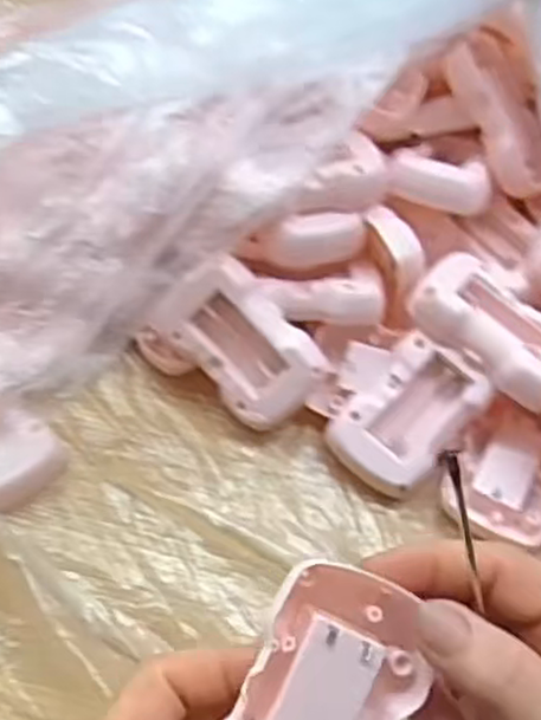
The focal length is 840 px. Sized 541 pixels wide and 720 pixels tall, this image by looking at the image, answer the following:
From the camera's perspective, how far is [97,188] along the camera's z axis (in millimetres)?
378

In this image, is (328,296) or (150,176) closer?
(150,176)

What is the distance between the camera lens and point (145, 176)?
1.268 feet

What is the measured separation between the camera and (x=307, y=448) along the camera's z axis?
437 millimetres

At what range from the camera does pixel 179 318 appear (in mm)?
421

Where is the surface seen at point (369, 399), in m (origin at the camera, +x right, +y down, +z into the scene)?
(0.049, 0.020, 0.427)

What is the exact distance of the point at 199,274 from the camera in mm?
415

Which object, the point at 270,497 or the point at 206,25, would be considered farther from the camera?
the point at 270,497

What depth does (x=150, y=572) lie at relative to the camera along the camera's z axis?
389 mm

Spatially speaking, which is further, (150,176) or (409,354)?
(409,354)

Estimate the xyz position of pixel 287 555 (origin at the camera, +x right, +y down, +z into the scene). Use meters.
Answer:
(0.008, 0.094, 0.400)

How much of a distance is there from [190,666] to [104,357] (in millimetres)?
182

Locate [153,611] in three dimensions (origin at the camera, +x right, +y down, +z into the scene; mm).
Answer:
(-54, 117, 378)

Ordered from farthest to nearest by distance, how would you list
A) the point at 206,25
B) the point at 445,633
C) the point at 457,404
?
1. the point at 457,404
2. the point at 206,25
3. the point at 445,633

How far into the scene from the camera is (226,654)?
25.9 centimetres

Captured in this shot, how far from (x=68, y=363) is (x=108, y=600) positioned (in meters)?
0.111

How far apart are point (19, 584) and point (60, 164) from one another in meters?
0.187

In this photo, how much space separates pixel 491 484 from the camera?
422 millimetres

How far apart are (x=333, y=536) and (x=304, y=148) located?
190 millimetres

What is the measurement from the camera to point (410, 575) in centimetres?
26.6

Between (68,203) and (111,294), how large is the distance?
0.144ft

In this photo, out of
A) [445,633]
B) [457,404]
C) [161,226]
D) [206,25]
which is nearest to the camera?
[445,633]

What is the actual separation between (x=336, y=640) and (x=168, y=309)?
21.3 cm
